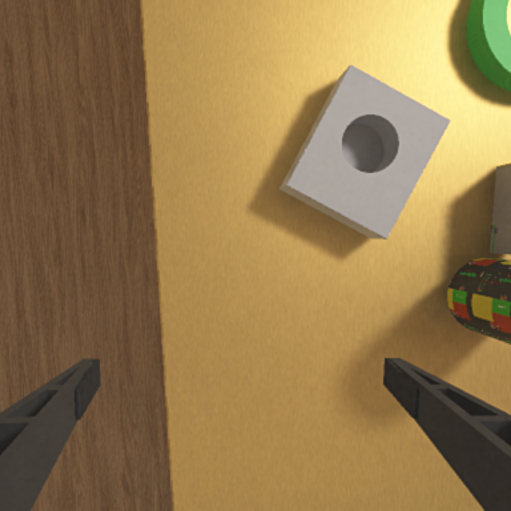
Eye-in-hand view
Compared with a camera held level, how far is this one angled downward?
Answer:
Around 83°
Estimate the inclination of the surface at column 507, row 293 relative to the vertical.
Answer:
Around 0°
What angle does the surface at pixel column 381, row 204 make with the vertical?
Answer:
Around 90°
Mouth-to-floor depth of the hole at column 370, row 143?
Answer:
Around 1.2 in
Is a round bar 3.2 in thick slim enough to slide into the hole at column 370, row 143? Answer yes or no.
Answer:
No
